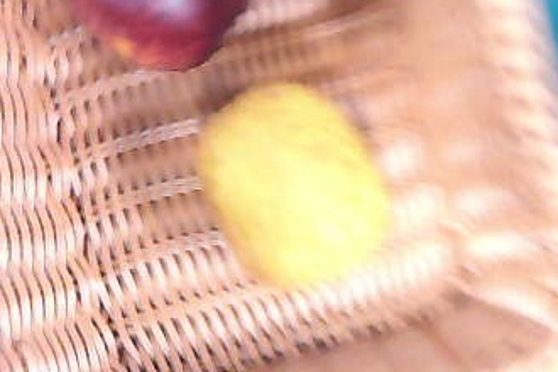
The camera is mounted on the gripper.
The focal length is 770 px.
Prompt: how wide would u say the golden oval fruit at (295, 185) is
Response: 5.2cm

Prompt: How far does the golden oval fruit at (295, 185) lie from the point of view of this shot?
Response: 23.7cm

